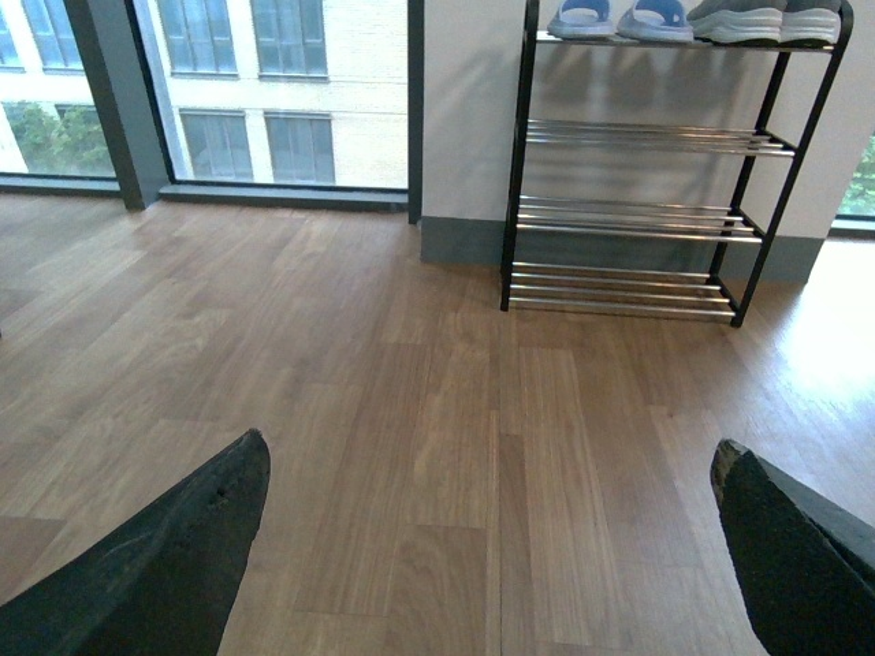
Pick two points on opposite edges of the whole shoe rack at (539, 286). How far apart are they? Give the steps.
Real size ≈ 52.7 cm
Edge pixels: (515, 145), (801, 164)
Size in the image = sqrt((801 - 515)^2 + (164 - 145)^2) = 287 px
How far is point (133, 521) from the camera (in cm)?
7.4
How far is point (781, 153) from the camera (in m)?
1.003
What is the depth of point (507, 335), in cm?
106.3
